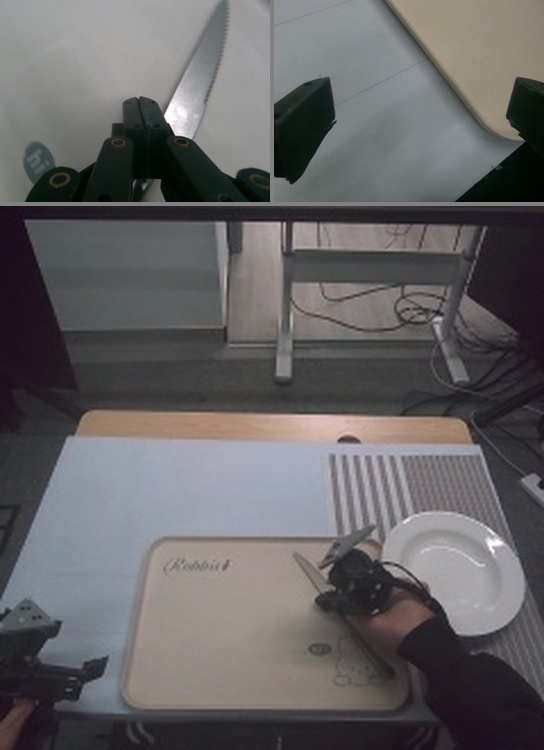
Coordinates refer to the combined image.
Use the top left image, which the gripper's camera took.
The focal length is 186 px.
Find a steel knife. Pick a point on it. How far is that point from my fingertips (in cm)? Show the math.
Where the fingertips would meet: at (135, 113), depth ≈ 11.2 cm
Steel knife: at (191, 96), depth ≈ 10.8 cm
Ahead = object depth - fingertip depth = 10.8 - 11.2 = -0.4 cm
Right of the fingertips ≈ 3.2 cm
Down from the fingertips ≈ -1.0 cm
Distance = sqrt(ahead^2 + right^2 + down^2) = sqrt((-0.4)^2 + 3.2^2 + (-1.0)^2) = 3.4 cm
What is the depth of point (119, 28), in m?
0.121
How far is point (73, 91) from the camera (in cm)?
11.5
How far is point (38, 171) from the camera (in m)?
0.107
